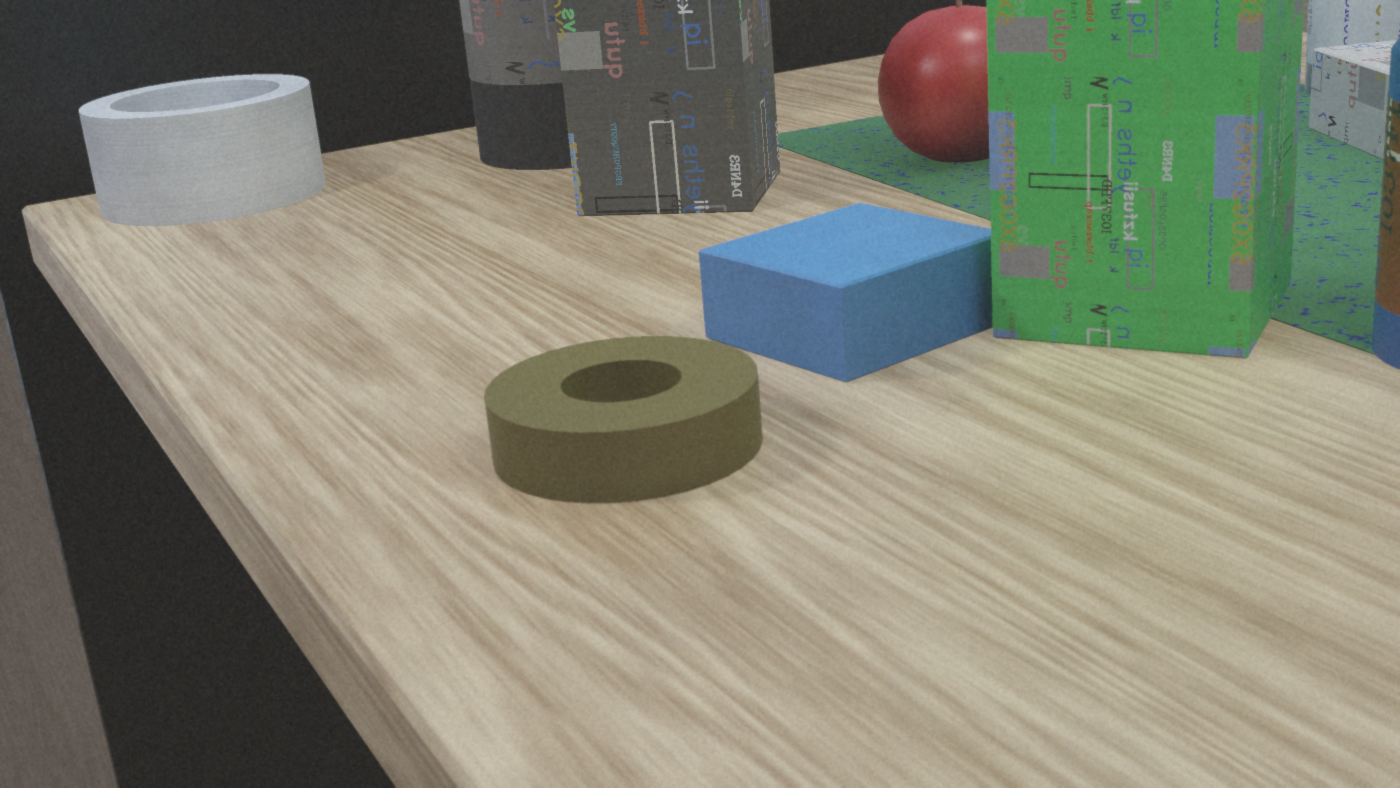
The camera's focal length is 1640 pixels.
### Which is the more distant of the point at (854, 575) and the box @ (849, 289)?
The box @ (849, 289) lies farther out.

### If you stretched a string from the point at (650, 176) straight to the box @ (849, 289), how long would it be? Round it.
I get 22 cm.

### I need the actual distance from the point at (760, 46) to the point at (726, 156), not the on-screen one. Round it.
They're about 5 cm apart.

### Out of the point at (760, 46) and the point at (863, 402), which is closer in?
The point at (863, 402) is nearer.

